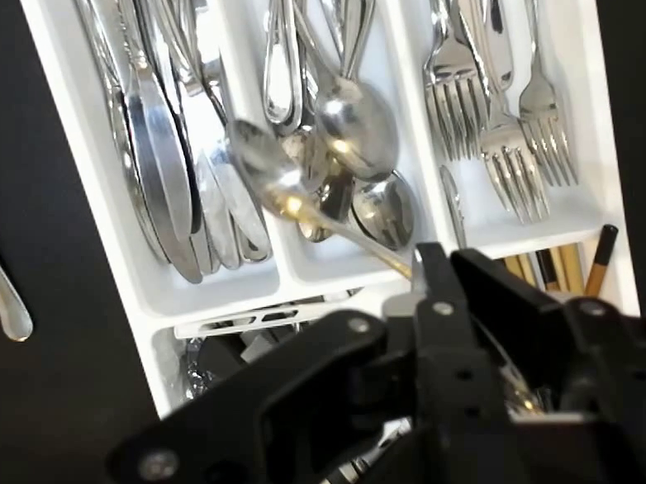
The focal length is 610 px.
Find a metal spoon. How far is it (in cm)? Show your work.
Location: (383, 210)
Endpoints: (376, 183), (397, 250)
Span in the image = sqrt((397 - 376)**2 + (250 - 183)**2) = 70 px
Real span ~ 4.2 cm
Distance = focal length * real span / span in the image = 610 * 4.2 / 70 = 36.6 cm
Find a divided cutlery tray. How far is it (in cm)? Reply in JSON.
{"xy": [310, 269], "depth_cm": 35.8}
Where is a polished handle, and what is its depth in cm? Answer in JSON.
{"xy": [16, 321], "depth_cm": 40.8}
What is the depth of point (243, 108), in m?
0.330
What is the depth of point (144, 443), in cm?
8.9
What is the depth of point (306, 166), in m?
0.356
